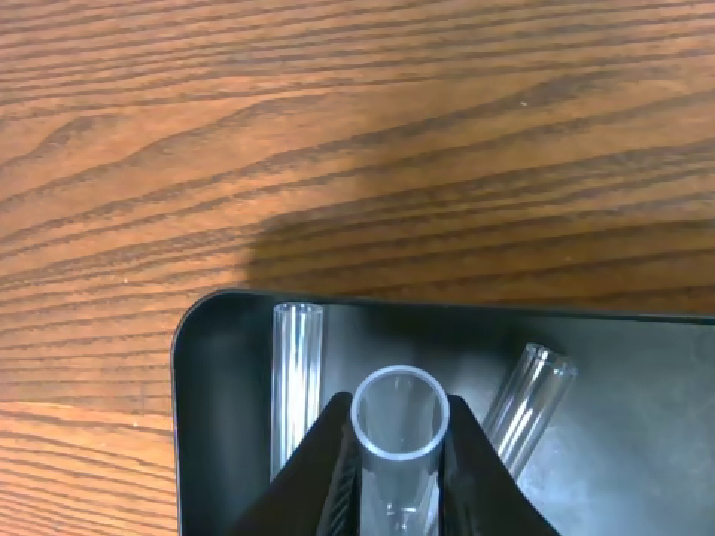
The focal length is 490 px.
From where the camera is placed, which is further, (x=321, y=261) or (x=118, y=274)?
(x=118, y=274)

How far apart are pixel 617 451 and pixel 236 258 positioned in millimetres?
148

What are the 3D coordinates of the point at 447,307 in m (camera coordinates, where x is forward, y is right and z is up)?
(0.161, 0.030, -0.013)

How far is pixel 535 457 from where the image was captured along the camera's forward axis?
0.156 meters

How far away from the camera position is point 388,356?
16.8cm

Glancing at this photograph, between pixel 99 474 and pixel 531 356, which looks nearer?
pixel 531 356

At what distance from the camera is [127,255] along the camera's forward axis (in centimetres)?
20.6

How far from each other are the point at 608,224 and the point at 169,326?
167 millimetres

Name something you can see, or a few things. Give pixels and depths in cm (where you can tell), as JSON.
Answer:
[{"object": "tray", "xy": [669, 389], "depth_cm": 14.1}, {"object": "test tube", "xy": [401, 414]}]

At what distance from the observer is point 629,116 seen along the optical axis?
0.465 ft

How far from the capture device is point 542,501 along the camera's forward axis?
0.156 m

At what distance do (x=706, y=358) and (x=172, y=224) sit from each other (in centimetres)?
19.2

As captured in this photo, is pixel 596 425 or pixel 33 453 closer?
pixel 596 425

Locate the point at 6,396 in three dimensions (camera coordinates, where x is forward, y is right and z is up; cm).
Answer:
(23.2, -15.7, -5.8)

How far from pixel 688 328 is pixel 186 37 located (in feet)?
0.661

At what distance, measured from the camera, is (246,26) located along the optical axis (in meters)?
0.182

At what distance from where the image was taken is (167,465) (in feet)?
0.676

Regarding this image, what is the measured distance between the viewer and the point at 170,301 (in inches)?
7.88
